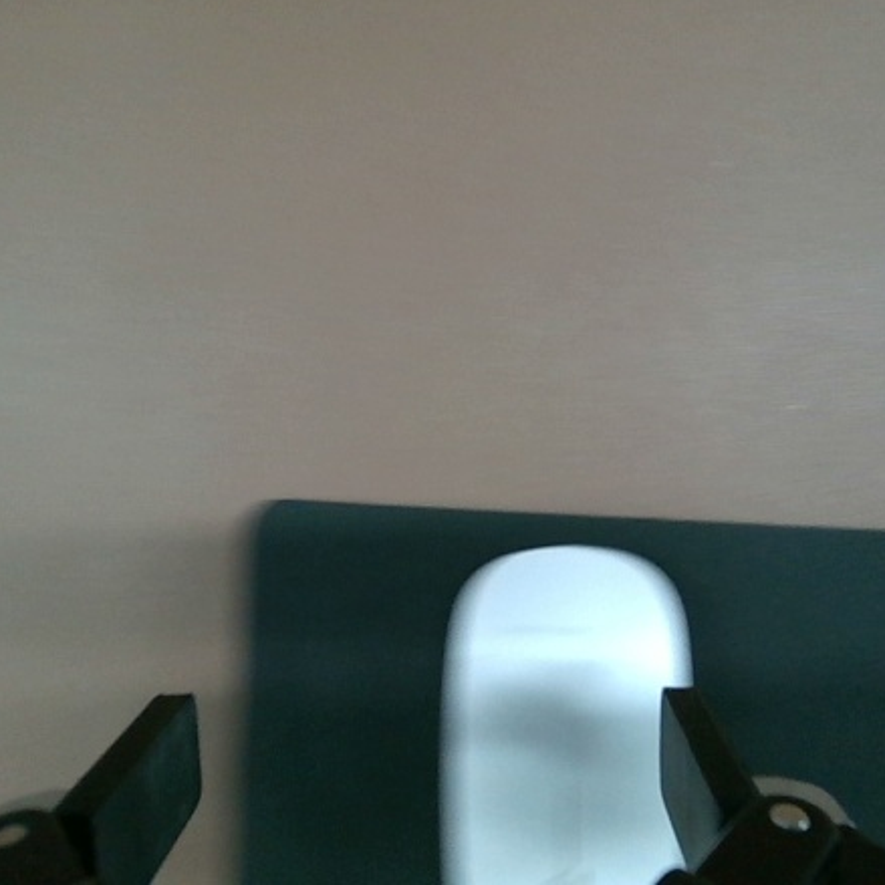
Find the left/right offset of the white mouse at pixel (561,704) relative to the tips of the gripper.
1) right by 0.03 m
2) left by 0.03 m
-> 1
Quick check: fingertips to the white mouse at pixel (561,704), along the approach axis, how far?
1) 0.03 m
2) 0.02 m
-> 1
